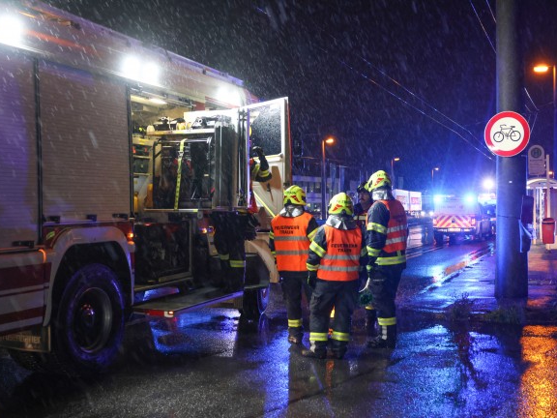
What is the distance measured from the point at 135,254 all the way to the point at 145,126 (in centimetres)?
240

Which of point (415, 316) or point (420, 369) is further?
point (415, 316)

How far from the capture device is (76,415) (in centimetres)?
471

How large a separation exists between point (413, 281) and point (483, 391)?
23.4 feet

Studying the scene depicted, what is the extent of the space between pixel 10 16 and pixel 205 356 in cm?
377

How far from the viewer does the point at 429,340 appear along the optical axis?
23.4 ft

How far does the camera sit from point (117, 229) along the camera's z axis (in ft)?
20.8

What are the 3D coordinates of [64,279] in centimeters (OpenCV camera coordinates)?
(-198, 65, 571)

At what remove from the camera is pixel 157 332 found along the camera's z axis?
7.83 metres

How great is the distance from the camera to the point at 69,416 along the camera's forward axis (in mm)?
4689

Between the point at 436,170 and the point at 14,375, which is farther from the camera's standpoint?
the point at 436,170

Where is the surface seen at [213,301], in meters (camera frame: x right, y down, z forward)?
(-0.78, 1.10, 7.30)

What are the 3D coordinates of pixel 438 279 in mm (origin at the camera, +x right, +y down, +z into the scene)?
(3267, 1431, 12475)

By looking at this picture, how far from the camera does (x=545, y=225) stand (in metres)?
17.2

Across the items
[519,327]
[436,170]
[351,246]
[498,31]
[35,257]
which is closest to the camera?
[35,257]

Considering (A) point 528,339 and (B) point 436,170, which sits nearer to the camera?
(A) point 528,339

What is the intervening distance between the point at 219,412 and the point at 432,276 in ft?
29.8

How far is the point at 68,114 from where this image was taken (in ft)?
19.2

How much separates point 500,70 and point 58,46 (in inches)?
256

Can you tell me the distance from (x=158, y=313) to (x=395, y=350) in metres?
2.60

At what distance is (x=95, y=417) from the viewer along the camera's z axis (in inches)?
184

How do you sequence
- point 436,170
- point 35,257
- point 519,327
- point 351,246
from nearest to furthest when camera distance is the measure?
1. point 35,257
2. point 351,246
3. point 519,327
4. point 436,170

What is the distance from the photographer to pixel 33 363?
227 inches
